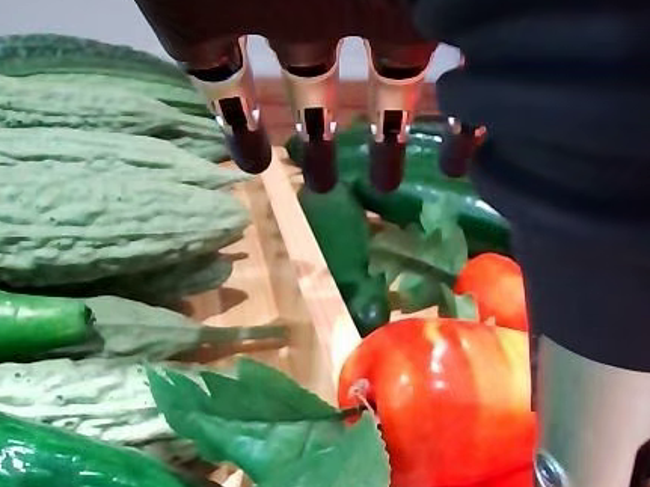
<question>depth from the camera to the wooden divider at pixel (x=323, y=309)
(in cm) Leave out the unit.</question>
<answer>21</answer>
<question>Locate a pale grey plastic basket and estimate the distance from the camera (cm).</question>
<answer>not visible</answer>
